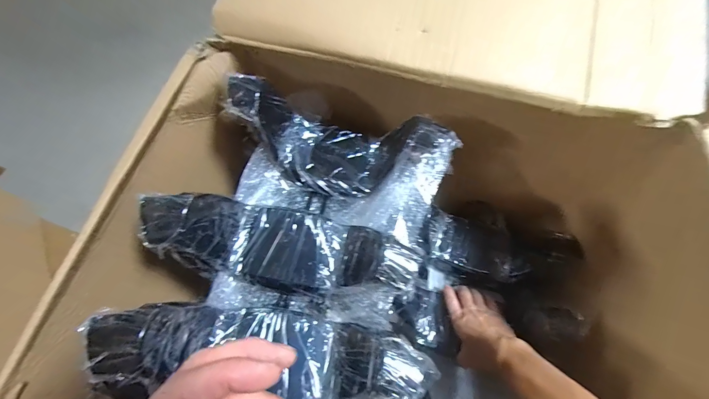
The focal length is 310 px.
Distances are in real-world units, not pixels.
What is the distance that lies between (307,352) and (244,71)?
38.9cm

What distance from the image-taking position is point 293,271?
1.377ft

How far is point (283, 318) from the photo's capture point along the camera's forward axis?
381 mm

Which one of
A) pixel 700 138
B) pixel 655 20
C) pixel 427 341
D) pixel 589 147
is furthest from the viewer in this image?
pixel 427 341

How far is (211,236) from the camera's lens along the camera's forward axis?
35.6 cm

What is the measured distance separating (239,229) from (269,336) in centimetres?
14.2

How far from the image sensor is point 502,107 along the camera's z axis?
0.510 meters

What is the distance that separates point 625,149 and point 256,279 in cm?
52.4

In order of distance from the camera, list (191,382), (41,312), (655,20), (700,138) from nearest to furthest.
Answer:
(191,382)
(41,312)
(700,138)
(655,20)

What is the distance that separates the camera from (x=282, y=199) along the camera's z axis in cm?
49.2

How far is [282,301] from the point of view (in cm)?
44.1

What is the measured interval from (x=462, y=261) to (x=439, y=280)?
2.72 inches

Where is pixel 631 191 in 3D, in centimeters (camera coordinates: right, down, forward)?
(38.2, -1.0, 42.5)

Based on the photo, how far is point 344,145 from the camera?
0.501 meters

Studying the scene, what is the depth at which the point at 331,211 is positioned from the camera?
0.499 metres

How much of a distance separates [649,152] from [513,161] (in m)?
0.207

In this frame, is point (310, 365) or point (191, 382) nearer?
point (191, 382)

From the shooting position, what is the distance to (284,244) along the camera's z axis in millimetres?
424

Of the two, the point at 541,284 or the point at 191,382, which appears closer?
the point at 191,382

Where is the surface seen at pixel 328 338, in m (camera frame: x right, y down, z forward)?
(-0.032, 0.171, 0.377)

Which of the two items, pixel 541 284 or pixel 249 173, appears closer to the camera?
pixel 249 173

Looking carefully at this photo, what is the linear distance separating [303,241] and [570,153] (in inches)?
17.02

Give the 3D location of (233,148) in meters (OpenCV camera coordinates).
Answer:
(-0.207, -0.088, 0.526)
